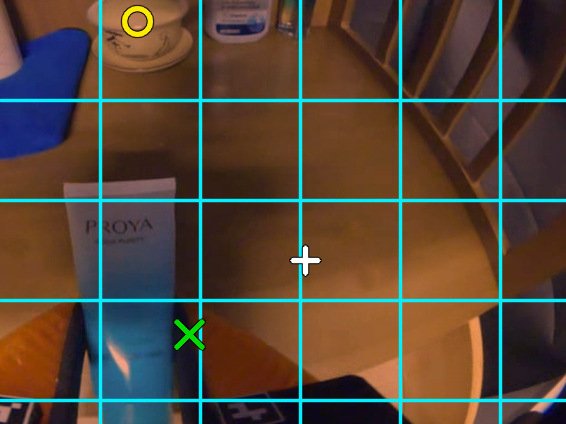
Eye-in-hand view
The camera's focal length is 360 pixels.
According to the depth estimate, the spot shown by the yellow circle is 0.215 m from the camera.
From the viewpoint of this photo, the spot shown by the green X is 0.121 m away.
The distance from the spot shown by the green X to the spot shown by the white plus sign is 0.106 m.
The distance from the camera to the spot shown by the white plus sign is 0.215 m.
